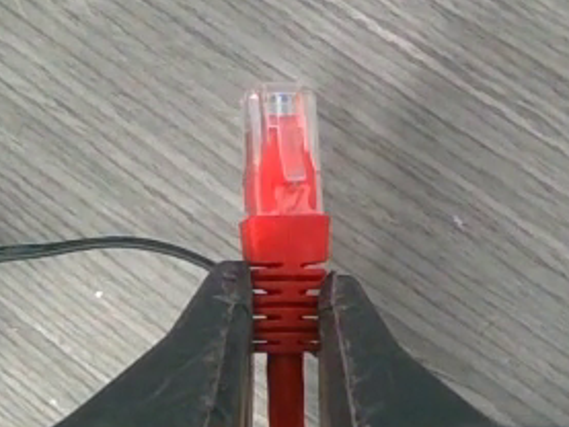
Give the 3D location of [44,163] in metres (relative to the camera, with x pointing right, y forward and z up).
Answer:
(-0.052, 0.195, 0.011)

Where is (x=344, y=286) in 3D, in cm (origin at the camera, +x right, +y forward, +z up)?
(0.9, 13.4, -1.1)

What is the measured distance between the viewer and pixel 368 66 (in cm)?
18.3

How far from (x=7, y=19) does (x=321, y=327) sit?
0.369 feet

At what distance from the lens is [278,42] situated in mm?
186

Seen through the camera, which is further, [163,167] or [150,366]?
[163,167]

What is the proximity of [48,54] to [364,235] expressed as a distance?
0.080 meters

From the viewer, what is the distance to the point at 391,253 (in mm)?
182

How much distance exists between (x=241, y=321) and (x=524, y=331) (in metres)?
0.081

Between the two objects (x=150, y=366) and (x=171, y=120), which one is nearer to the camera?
(x=150, y=366)

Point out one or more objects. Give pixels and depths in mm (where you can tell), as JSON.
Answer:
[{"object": "thin black wire", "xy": [62, 247]}, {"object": "plug", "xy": [282, 144], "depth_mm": 142}]

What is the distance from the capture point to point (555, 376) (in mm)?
177

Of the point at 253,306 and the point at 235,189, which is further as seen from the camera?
the point at 235,189

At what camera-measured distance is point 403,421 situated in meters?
0.084

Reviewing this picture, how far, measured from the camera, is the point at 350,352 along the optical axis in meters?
0.104

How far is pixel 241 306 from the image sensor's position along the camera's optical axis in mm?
123

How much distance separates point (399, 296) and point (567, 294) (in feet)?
0.110

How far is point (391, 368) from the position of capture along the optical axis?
100mm
